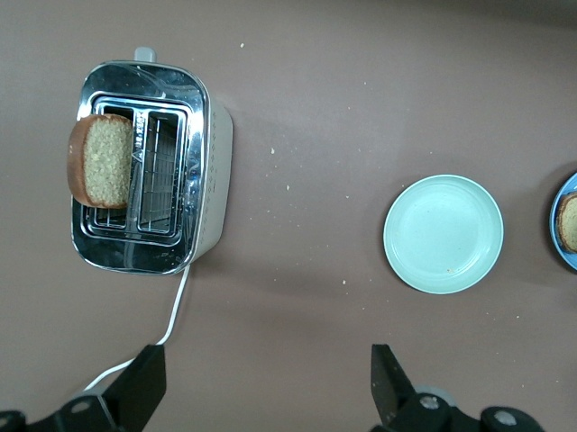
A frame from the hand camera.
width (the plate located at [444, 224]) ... 0.196 m
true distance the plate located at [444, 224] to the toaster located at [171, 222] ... 0.434 m
